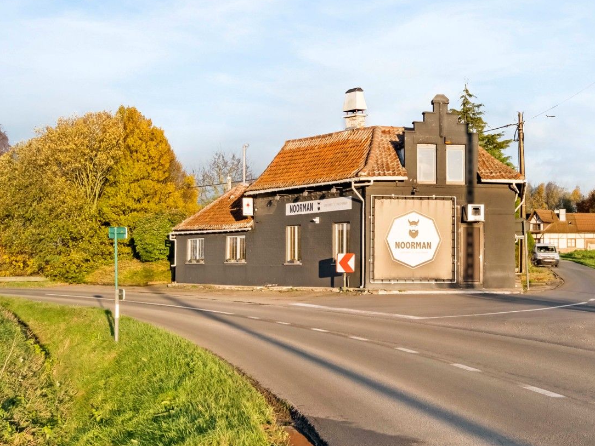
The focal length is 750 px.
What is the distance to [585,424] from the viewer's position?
7.43m

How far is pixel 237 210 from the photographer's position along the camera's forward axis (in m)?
39.6

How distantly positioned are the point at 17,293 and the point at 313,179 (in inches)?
542

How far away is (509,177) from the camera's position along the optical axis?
31969mm

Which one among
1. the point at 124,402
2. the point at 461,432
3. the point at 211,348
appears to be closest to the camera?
the point at 461,432

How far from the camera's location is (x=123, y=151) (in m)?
50.6

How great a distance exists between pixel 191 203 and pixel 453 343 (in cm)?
5301

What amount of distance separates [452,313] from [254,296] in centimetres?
1179

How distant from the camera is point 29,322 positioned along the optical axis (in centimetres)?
2260

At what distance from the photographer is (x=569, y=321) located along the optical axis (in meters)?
17.9

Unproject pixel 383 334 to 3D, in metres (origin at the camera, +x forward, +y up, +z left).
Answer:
(16.10, -2.40, -1.85)

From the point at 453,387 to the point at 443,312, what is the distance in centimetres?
1169

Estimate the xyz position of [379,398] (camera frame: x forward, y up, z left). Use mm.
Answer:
(9261, -2161, -1011)

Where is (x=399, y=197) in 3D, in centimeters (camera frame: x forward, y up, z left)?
(3069, 105, -420)

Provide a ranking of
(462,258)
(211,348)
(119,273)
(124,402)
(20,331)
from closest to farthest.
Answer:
(124,402) < (211,348) < (20,331) < (462,258) < (119,273)

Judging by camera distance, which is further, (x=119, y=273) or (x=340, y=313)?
(x=119, y=273)

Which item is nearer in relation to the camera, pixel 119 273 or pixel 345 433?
pixel 345 433

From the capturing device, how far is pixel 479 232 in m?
31.7

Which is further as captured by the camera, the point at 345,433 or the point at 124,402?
the point at 124,402

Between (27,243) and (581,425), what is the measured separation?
144 feet

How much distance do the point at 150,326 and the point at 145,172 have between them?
34.7 m

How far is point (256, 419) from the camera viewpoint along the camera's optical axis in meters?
8.02

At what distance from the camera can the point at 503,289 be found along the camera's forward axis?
104ft
